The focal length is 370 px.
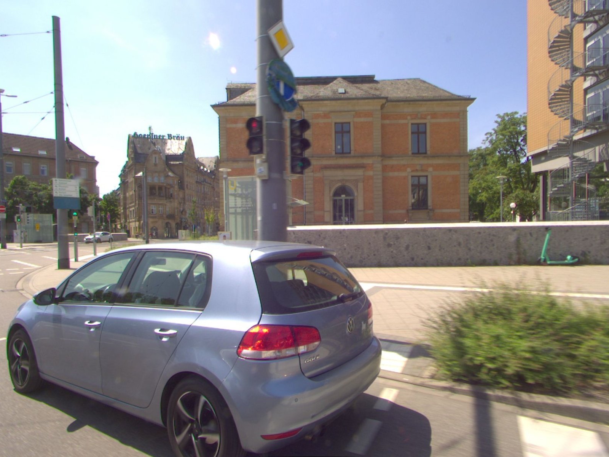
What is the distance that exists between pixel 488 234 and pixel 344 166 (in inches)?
717

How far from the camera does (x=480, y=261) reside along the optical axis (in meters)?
12.1

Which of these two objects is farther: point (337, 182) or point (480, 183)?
point (480, 183)

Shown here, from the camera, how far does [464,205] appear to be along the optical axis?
29.6 metres

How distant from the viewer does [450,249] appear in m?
12.2

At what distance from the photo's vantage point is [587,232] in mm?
11516

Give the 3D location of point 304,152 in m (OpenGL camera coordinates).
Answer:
(0.00, 1.10, -5.66)

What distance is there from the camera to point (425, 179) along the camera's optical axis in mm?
30338

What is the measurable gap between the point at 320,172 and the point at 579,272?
21.1 meters

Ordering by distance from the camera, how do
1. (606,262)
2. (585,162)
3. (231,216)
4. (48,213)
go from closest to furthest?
(606,262) < (231,216) < (585,162) < (48,213)

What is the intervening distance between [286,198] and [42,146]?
86917mm

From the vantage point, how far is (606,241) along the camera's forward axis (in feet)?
37.5

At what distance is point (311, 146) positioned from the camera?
5604mm

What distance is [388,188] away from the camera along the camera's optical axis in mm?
29978

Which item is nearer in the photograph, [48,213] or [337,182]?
[337,182]

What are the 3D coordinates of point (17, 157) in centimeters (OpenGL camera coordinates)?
(-5326, 1275, -7039)

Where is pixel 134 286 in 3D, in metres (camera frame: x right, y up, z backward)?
(-1.33, -0.44, -2.94)

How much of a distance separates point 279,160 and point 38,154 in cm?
8447

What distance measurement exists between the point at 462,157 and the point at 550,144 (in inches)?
233

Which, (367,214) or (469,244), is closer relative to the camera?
(469,244)

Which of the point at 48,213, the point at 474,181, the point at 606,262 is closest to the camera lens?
the point at 606,262

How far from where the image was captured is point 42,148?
73.9 m

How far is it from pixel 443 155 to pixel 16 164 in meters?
76.5
